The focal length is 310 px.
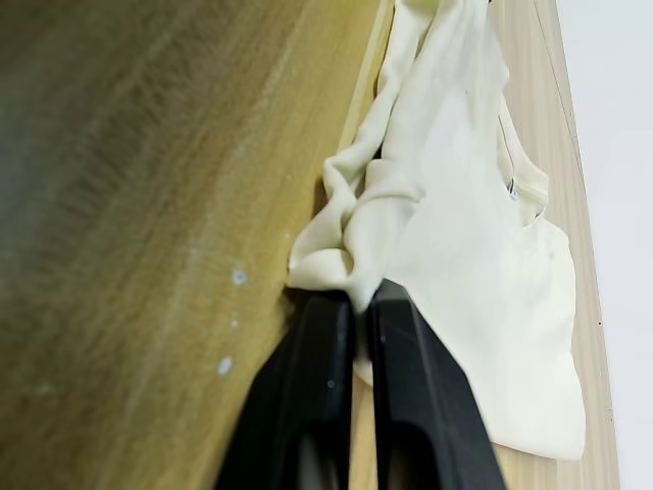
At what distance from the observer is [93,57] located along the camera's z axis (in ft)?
0.20

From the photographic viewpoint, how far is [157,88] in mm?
69

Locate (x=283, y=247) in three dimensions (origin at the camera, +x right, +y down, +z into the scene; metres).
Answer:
(-0.013, -0.004, 0.083)

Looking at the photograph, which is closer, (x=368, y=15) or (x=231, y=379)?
(x=231, y=379)

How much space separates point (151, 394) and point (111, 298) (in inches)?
0.81

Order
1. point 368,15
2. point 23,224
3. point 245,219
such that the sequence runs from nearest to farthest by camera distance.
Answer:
1. point 23,224
2. point 245,219
3. point 368,15

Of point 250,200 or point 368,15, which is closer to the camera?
point 250,200

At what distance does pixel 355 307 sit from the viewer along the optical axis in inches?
3.02

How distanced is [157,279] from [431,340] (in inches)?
2.32

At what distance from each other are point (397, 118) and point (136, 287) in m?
0.11

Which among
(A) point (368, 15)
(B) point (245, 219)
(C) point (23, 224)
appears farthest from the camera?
(A) point (368, 15)

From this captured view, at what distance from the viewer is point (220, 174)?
2.86 inches

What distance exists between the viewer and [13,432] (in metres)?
0.05

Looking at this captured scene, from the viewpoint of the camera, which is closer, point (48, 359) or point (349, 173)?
point (48, 359)

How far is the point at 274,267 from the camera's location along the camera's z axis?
0.08 meters

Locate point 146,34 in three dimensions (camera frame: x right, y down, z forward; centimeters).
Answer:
(-4.1, -5.1, 6.9)

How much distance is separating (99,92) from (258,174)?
0.115 ft

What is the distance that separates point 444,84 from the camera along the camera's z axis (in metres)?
0.15

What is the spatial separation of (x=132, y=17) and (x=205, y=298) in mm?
64

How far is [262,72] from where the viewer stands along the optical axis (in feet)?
0.27

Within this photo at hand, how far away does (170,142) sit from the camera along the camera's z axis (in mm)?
69

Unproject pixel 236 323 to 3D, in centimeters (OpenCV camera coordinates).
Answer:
(-2.2, 1.4, 7.1)

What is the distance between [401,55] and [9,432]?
17.0 centimetres
